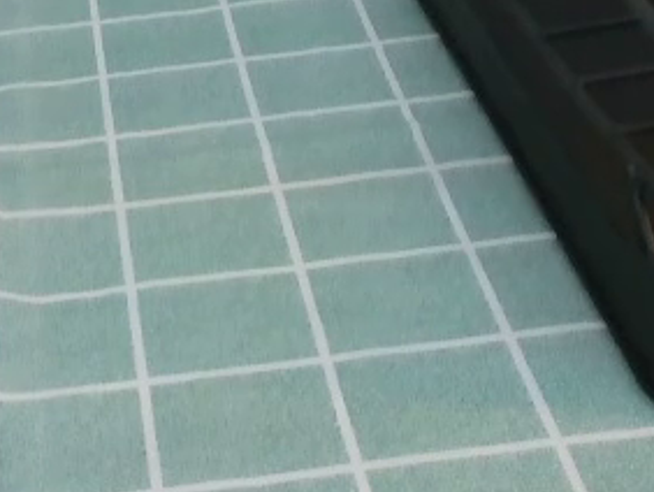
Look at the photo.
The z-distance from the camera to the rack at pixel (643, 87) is 0.466 meters.
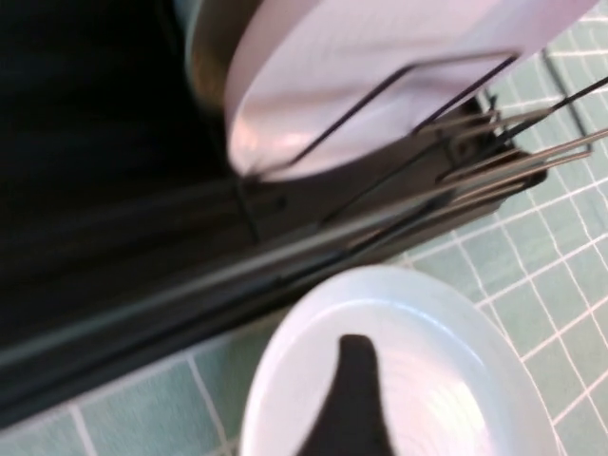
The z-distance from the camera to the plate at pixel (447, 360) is 0.331 meters.
